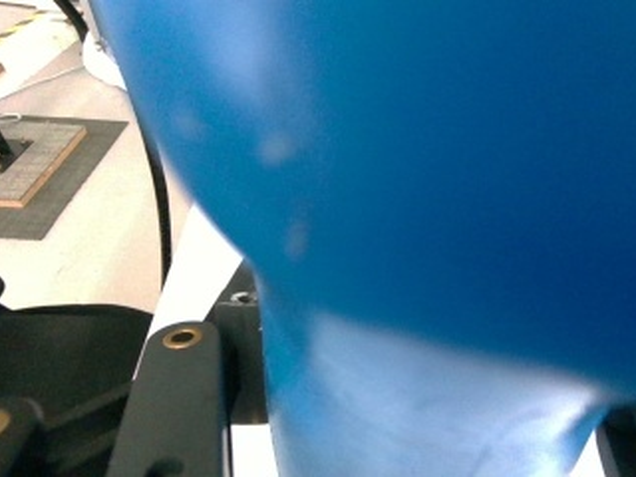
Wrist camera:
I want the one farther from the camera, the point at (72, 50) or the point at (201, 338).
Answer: The point at (72, 50)
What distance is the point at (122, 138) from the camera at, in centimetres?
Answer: 152.7 cm
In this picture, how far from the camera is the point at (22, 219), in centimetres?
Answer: 123.6 cm
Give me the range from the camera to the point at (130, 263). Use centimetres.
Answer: 113.0 cm
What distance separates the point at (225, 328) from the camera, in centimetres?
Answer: 8.6 cm
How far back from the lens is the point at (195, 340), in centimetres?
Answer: 7.9 cm
